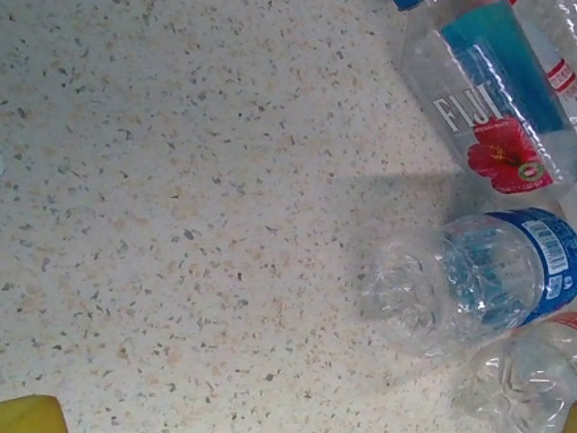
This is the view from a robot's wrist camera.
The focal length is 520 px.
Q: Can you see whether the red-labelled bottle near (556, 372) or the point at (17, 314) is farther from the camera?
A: The red-labelled bottle near (556, 372)
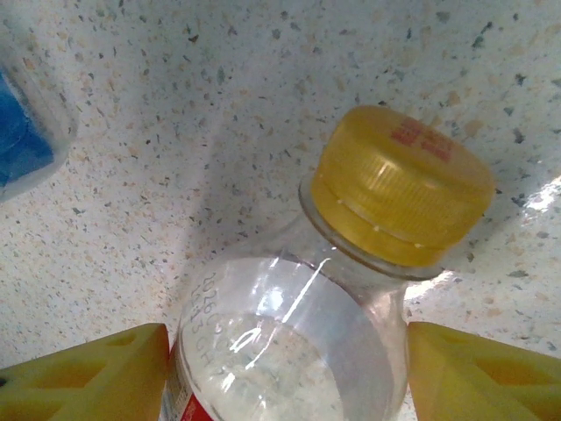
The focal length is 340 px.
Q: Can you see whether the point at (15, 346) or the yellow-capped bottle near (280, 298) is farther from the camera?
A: The point at (15, 346)
